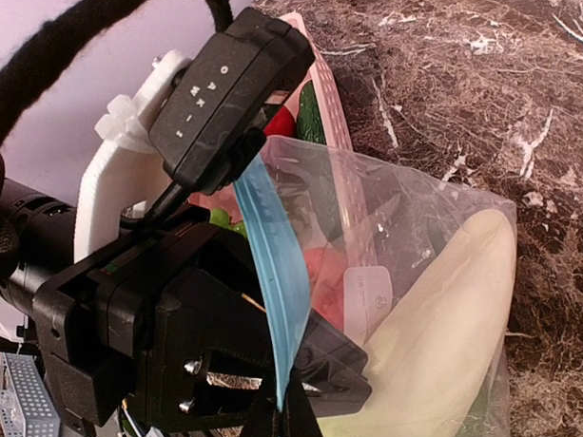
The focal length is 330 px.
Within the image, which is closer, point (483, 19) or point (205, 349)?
point (205, 349)

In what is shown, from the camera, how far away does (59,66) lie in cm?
36.2

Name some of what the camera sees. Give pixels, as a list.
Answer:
- clear zip-top bag (432,233)
- teal zipper (271,261)

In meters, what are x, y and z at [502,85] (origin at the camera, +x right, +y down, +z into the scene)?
(0.184, -0.116, 0.227)

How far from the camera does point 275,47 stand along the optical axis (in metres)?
0.072

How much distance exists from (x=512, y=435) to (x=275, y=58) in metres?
0.258

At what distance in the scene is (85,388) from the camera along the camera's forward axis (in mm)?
68

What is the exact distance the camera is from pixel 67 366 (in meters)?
0.067

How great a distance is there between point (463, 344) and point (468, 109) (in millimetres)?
192

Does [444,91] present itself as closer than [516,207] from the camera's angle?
No

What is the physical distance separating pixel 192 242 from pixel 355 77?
0.273 metres

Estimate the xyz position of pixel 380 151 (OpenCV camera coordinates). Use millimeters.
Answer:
(78, -58, 274)

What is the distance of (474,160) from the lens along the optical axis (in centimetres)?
22.8

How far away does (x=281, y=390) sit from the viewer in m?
0.077

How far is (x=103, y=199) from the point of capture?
3.35 inches

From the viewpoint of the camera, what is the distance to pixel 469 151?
23.2 cm

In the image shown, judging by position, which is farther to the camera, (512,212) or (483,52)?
(483,52)

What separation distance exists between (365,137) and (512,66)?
0.157 metres
